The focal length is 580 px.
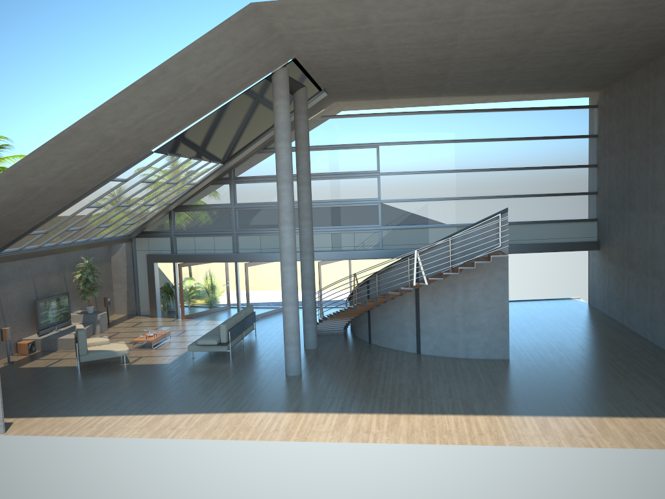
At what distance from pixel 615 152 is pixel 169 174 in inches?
514

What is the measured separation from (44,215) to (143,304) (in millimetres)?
8355

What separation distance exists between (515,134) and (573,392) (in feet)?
32.9

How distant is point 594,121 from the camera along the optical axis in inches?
755

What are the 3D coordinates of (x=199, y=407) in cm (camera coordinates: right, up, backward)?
(-264, -312, -1141)

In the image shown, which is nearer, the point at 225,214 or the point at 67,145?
the point at 67,145

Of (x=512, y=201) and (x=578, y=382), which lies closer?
(x=578, y=382)

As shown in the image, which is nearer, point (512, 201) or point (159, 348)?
point (159, 348)

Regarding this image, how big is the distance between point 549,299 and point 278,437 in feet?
47.6

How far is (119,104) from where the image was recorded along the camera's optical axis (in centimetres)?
990

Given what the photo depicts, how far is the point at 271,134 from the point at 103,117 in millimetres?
7971

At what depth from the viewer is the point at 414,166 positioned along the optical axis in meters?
18.9

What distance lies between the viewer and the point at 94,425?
1067 centimetres

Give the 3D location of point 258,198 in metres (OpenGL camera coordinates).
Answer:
(-2.52, 1.73, -19.50)

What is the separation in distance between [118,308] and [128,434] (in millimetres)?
12243

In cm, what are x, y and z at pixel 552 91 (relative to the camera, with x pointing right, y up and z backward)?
(695, 500, -1820)

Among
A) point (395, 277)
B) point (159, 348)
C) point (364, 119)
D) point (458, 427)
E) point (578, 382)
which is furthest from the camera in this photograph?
point (364, 119)

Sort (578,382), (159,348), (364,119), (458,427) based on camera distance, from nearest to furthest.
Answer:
(458,427)
(578,382)
(159,348)
(364,119)

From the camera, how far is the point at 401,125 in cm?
1877

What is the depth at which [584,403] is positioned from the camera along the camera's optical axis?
1083cm

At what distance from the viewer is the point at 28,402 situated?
39.6 feet

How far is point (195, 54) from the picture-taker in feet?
31.8

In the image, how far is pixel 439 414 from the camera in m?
10.6
